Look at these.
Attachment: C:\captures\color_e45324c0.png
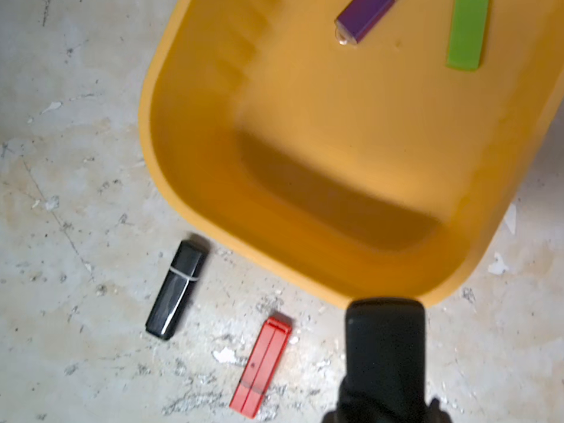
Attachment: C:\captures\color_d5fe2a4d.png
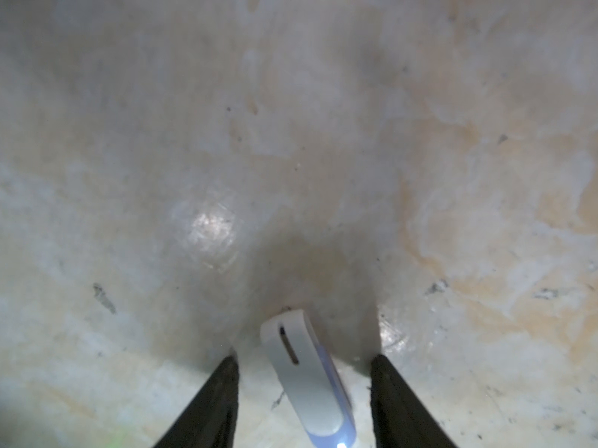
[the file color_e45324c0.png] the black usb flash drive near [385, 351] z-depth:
0.078 m
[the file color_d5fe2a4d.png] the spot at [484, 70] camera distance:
0.063 m
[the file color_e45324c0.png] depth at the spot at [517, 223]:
0.205 m
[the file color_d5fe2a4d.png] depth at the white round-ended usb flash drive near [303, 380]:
0.083 m
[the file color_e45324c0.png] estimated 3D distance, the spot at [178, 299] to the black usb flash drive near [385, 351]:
0.195 m
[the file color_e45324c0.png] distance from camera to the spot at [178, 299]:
0.255 m
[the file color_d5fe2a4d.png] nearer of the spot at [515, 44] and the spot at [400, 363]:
the spot at [515, 44]
